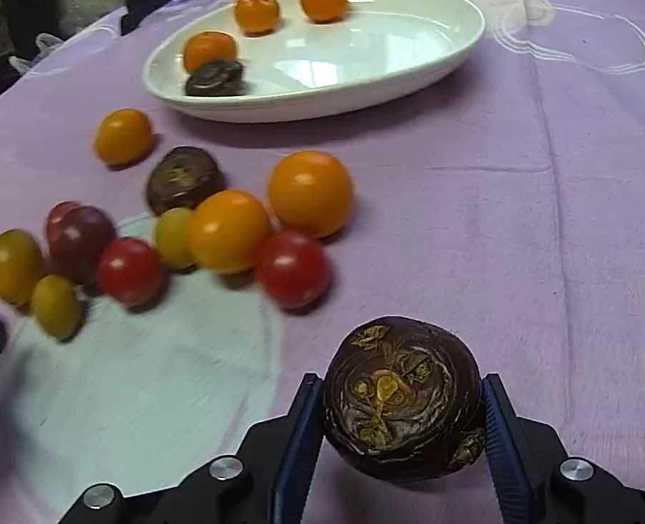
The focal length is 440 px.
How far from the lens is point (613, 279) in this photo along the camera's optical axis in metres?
0.153

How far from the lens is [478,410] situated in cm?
10.0

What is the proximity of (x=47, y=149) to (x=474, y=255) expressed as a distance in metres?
0.349

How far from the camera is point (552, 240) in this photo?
17.2 cm

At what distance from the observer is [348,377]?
10.8 cm

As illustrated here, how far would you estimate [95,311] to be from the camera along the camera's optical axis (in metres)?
0.193

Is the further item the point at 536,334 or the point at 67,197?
the point at 67,197

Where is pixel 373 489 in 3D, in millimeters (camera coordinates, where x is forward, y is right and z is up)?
(124, 14, -70)

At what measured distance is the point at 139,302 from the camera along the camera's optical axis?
18.3 centimetres

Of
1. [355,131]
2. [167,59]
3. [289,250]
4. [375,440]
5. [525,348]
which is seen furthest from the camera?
[167,59]

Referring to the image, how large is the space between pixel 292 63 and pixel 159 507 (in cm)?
31.7

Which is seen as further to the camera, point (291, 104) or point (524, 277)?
point (291, 104)

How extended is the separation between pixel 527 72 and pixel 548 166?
107 millimetres

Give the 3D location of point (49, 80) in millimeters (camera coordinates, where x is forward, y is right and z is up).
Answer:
(441, -350, 222)

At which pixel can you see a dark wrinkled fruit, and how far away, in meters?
(401, 408), 0.099 meters

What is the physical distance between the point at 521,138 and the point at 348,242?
118 mm

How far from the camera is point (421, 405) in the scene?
98 millimetres

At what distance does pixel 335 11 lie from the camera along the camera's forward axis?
35.8cm

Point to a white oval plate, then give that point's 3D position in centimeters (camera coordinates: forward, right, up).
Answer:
(401, 71), at (21.6, 3.8, 10.1)
